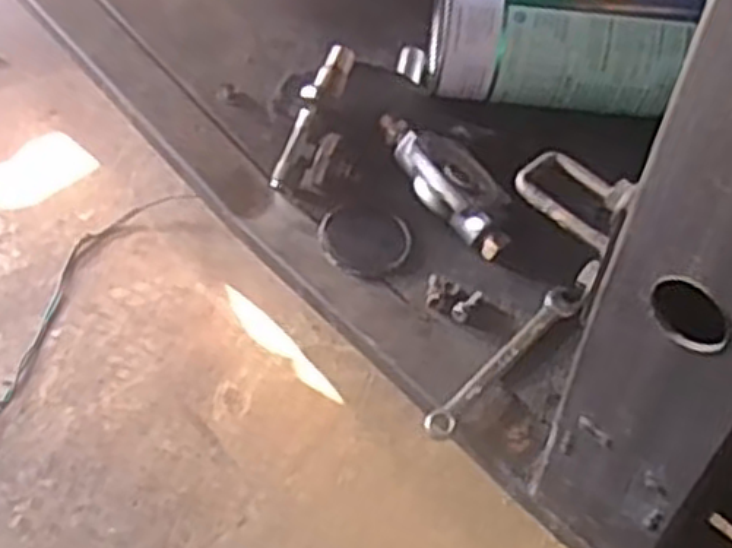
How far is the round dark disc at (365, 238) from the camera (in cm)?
62.8
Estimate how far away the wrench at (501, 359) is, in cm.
57.8
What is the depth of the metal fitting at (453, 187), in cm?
62.5
